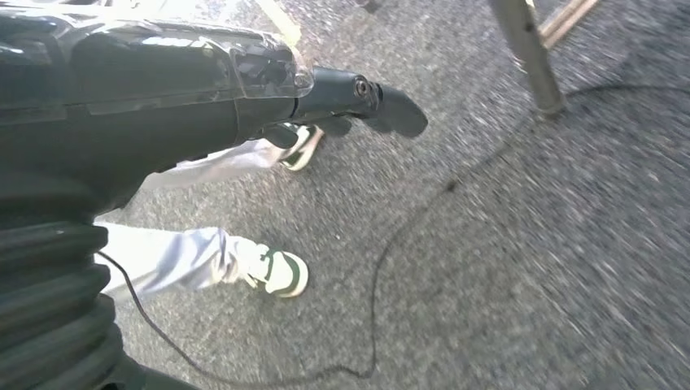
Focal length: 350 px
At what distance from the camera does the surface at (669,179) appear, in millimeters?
190 mm.

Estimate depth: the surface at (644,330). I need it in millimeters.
183 mm.

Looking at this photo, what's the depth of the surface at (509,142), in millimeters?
246 mm.

